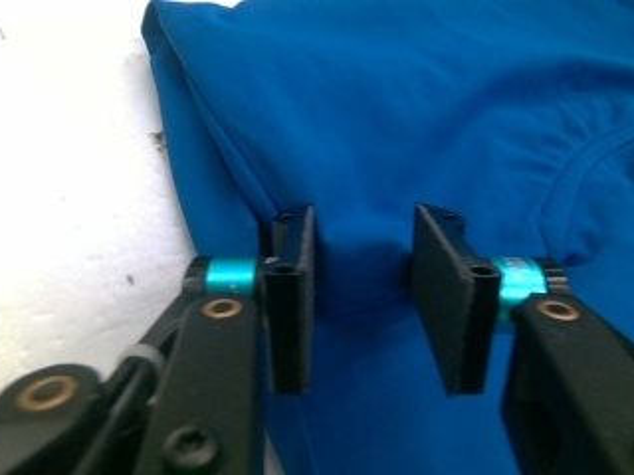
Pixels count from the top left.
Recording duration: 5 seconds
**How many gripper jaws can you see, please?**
There are two gripper jaws in view.

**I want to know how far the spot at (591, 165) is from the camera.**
around 0.158m

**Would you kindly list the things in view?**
Blue fabric, a black gripper, and a white surface.

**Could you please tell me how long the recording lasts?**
The recording lasts 5 seconds.

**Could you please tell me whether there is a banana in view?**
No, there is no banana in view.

